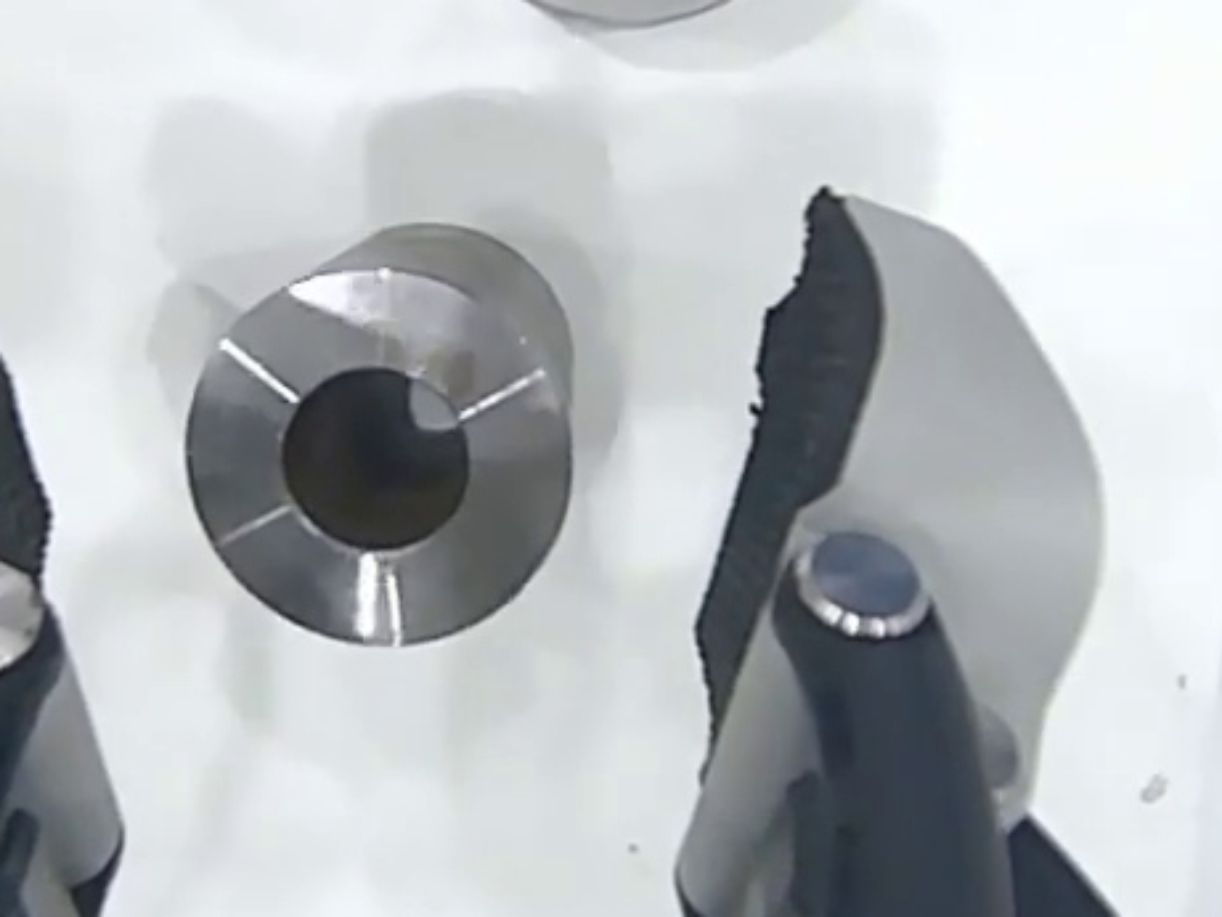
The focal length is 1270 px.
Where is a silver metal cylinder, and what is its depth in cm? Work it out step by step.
Position in the image: (377, 433)
Endpoints: (186, 434), (571, 434)
Size in the image = 571 - 186 = 385 px
Actual size ≈ 3.6 cm
Depth = focal length · actual size / size in the image = 1270 · 3.6 / 385 = 11.9 cm
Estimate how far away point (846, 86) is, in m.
0.152
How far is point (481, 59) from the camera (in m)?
0.157
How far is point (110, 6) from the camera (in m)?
0.163
